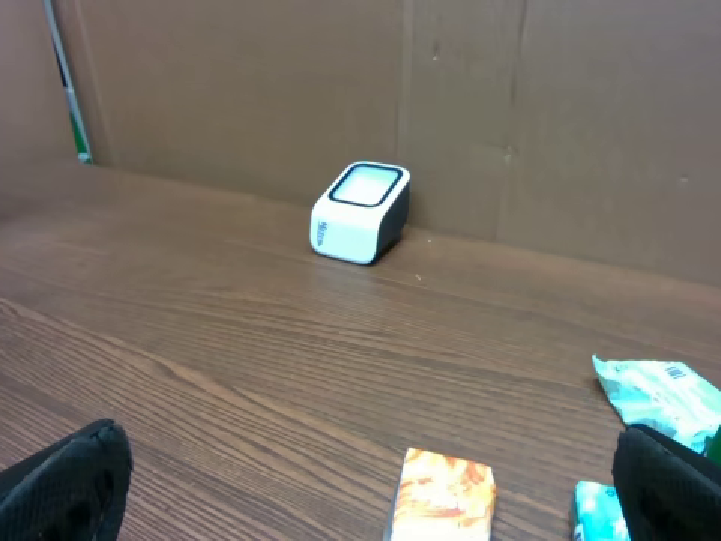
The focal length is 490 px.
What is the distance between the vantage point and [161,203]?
0.762m

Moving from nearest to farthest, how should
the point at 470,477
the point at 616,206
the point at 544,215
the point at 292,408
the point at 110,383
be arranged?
the point at 470,477 → the point at 292,408 → the point at 110,383 → the point at 616,206 → the point at 544,215

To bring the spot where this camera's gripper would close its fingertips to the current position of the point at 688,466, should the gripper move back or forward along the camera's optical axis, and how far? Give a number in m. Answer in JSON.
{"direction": "back", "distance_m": 0.023}

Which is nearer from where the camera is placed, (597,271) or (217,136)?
(597,271)

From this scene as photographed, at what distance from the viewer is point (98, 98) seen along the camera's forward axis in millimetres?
954

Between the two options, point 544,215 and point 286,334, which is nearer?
point 286,334

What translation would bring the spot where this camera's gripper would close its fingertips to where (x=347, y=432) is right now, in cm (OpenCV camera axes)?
(-1.3, 7.8, 24.7)

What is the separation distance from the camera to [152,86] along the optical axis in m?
0.855

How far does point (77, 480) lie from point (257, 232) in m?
0.591

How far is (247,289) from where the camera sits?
52.2 cm

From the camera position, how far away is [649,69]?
476 millimetres

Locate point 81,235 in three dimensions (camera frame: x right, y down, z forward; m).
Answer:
(-0.364, -0.046, 0.652)

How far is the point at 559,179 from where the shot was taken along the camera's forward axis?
22.04 inches

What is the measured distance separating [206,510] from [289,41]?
59.7 cm

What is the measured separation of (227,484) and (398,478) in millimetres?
106

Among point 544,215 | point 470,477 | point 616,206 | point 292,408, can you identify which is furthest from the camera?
point 544,215

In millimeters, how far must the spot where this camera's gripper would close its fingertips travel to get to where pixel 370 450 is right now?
246

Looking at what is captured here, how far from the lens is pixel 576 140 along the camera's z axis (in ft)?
1.757

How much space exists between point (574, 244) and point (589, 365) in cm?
22.4

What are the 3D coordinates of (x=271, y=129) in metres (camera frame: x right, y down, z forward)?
(-0.135, -0.214, 0.750)

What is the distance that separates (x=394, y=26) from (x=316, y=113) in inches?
6.55

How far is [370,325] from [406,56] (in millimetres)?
346

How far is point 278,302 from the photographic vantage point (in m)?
0.497

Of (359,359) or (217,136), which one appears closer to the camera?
(359,359)

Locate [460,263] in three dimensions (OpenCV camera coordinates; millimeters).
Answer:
(118, -8, 572)

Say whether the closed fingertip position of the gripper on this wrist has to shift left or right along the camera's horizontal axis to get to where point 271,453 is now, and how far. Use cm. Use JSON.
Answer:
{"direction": "left", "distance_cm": 6.3}

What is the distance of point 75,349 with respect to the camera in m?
0.429
